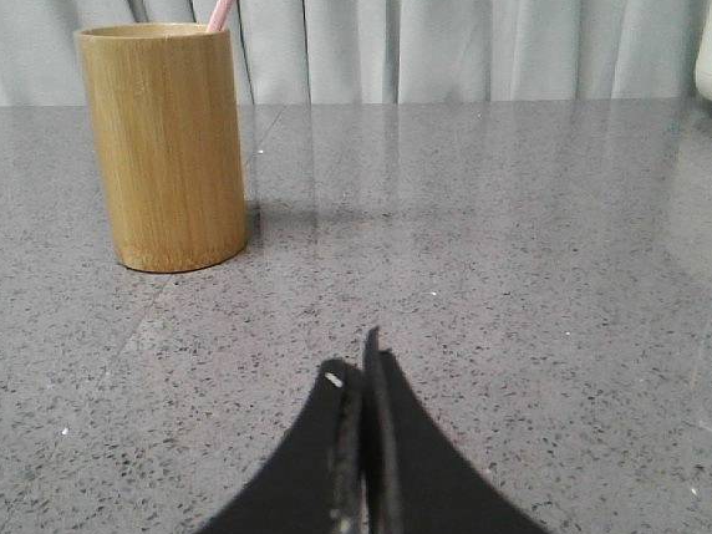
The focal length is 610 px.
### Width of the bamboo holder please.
7.7 cm

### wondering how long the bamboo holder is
15.1 cm

